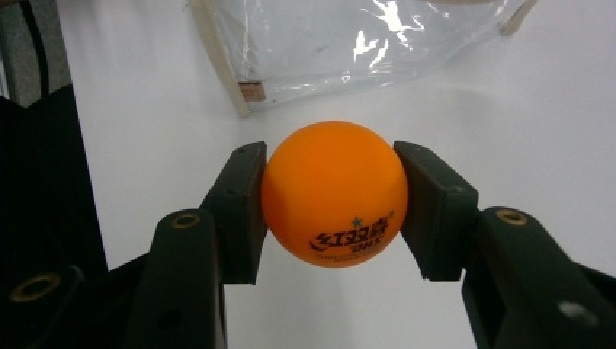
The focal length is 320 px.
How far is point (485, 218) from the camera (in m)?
0.073
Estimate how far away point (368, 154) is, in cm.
8.8
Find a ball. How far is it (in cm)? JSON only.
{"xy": [334, 192], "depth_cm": 8.2}
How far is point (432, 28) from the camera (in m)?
0.273
